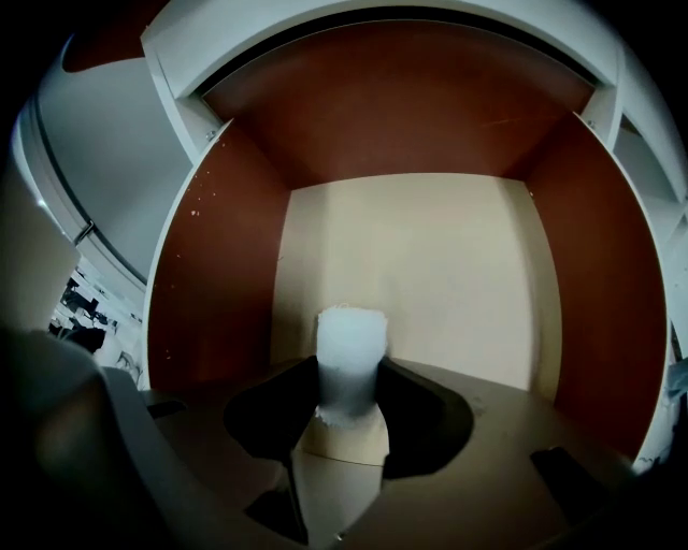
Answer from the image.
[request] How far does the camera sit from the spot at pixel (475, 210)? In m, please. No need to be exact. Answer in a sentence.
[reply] The distance from the camera to the spot at pixel (475, 210) is 0.12 m.
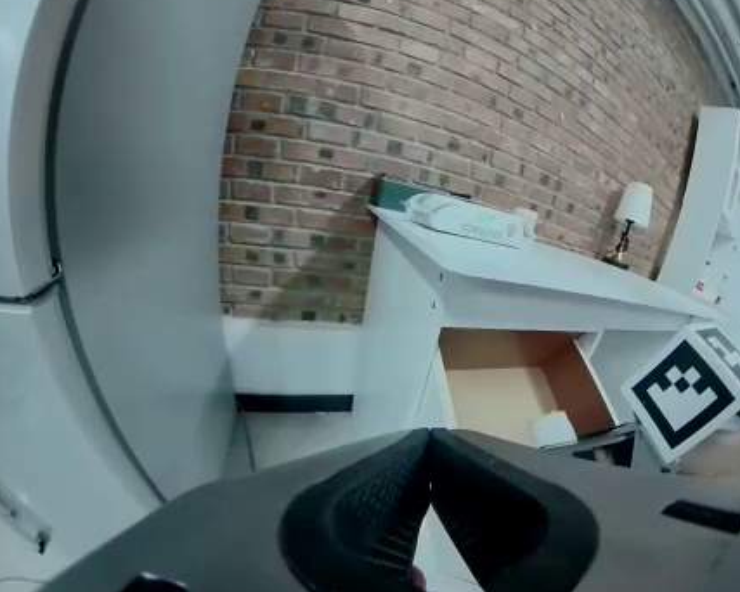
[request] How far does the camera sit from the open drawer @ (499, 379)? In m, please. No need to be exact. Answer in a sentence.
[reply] The distance from the camera to the open drawer @ (499, 379) is 0.43 m.
